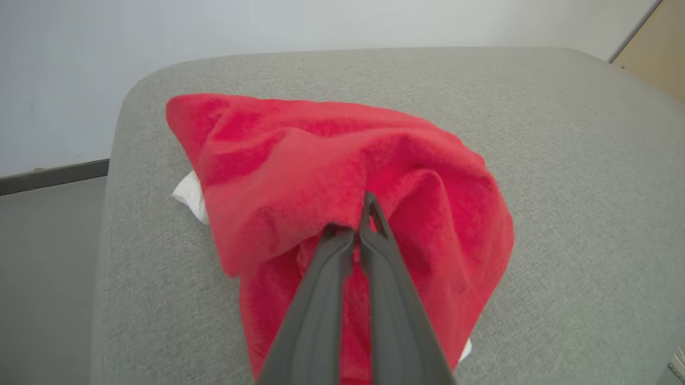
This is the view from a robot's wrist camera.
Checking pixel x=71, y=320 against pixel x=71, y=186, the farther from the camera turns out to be pixel x=71, y=186.
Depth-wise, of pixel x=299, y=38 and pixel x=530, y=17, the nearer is pixel x=299, y=38.
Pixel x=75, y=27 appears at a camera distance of 15.6 inches.
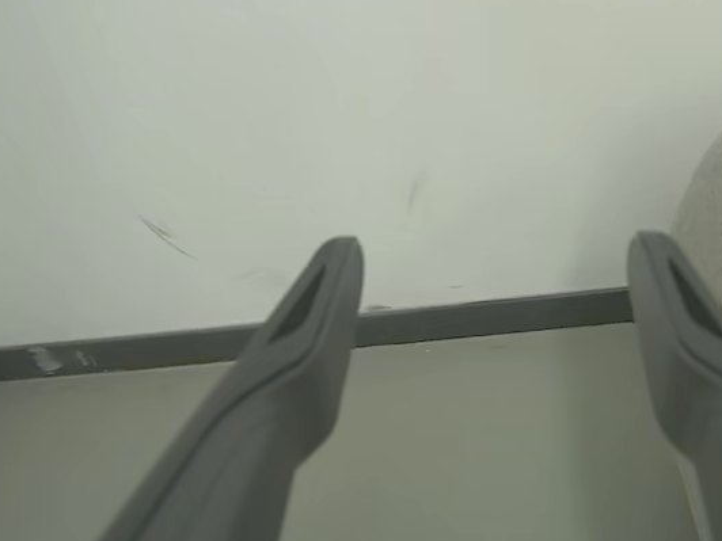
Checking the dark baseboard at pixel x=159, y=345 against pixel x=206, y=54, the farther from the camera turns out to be the dark baseboard at pixel x=159, y=345.
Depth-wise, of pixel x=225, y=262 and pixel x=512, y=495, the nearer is pixel x=512, y=495.
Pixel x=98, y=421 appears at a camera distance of 31.6 inches.
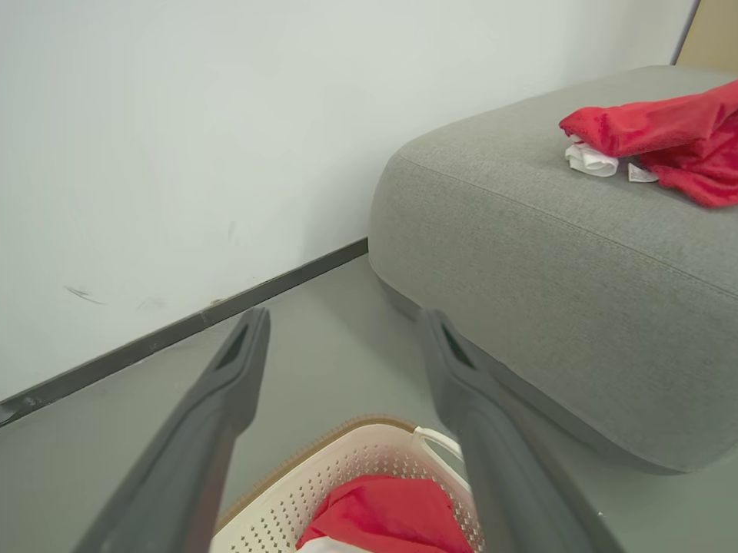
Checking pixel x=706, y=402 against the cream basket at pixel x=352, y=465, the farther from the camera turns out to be the cream basket at pixel x=352, y=465.
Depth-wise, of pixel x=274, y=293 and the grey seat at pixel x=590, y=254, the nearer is the grey seat at pixel x=590, y=254.
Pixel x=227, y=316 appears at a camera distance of 31.6 inches.
